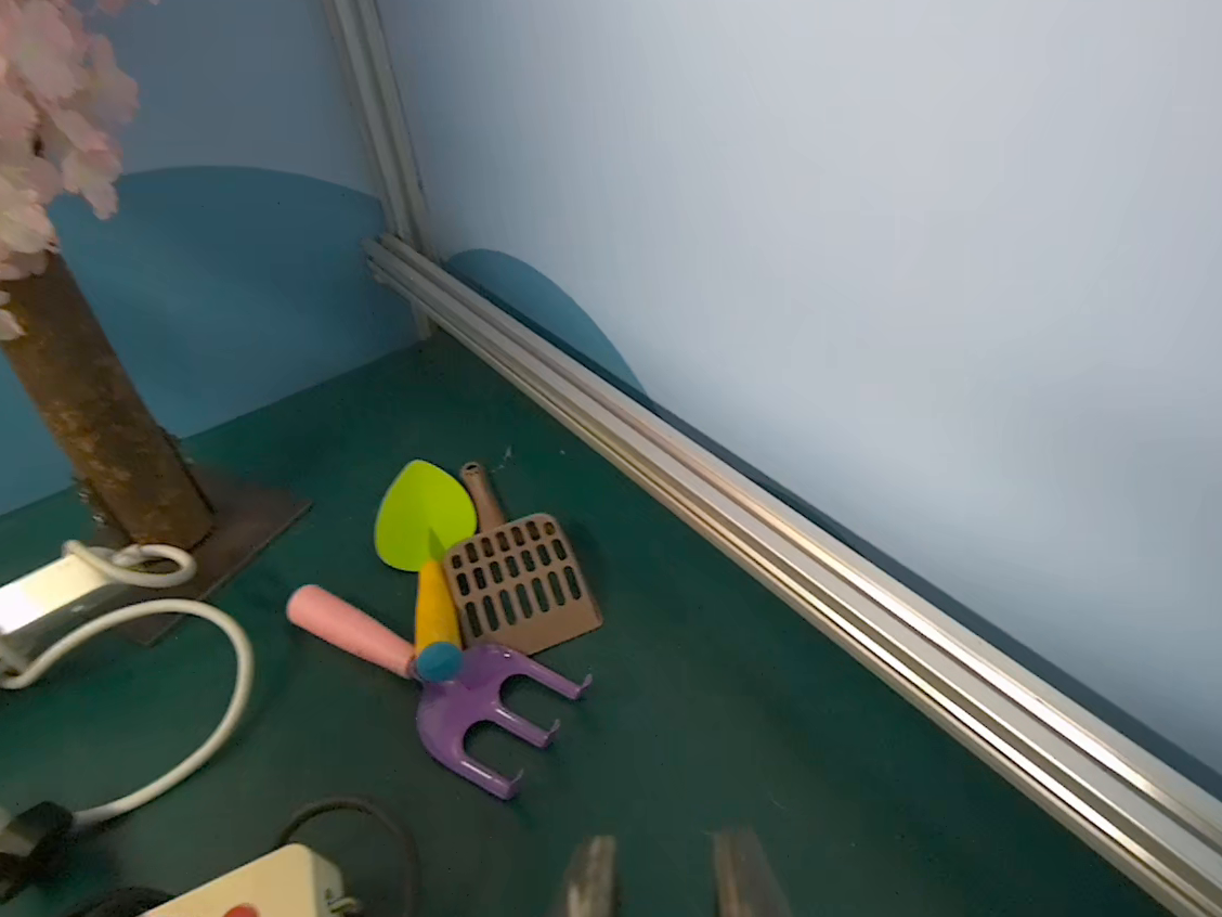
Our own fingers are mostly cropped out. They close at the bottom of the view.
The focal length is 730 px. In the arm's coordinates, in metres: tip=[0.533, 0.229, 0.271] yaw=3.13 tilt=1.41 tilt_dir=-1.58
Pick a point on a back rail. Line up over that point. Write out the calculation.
Back rail: pixel (963, 698)
Spot straight below the gripper: below the picture
Offset right in the picture ≈ 0.125 m
Offset up in the picture ≈ 0.159 m
Picture right, in the arm's axes = (cos(yaw), sin(yaw)) = (cos(3.13), sin(3.13)) = (-1.000, 0.012)
Picture up, in the arm's axes = (-sin(yaw), cos(yaw)) = (-0.012, -1.000)
Move = offset right × picture right + offset up × picture up = 0.125 × (-1.000, 0.012) + 0.159 × (-0.012, -1.000) = (-0.127, -0.158) m
Target = tip + move = (0.533, 0.229) + (-0.127, -0.158) = (0.406, 0.071) m
Distance to move = √((-0.127)² + (-0.158)²) = 0.203 m
Lined up before moving (within 0.02 m)? 0.203 ≥ 0.02, so no
